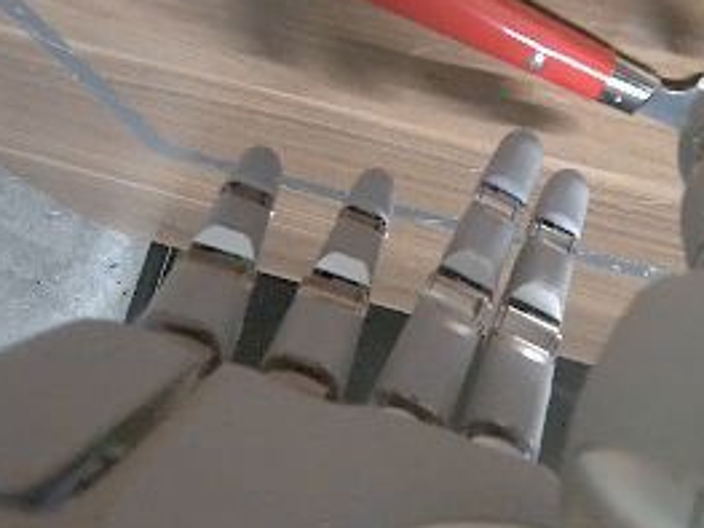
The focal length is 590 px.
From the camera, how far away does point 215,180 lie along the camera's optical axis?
1.264 ft

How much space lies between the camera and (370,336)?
0.583 meters

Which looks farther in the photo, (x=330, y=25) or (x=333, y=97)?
(x=333, y=97)

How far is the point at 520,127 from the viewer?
200 millimetres

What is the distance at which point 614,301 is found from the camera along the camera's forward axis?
33.3 centimetres

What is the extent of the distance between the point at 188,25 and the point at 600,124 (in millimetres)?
146

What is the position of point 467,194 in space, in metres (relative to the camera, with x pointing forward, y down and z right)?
(0.269, -0.030, 0.054)

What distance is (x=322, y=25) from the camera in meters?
0.192

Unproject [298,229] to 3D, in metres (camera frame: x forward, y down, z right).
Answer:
(0.420, -0.022, -0.032)

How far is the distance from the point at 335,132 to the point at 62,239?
45.9cm

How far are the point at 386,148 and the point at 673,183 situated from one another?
0.384 ft

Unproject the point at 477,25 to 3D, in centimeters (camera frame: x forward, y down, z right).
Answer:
(14.6, -5.5, 3.2)

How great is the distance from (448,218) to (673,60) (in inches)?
6.64

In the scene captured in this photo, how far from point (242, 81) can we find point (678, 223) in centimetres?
18.3

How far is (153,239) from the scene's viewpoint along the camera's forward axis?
638 millimetres

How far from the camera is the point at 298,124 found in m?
0.266

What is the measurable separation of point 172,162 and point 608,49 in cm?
28.8

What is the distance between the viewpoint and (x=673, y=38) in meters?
0.137

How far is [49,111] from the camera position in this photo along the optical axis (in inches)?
14.60
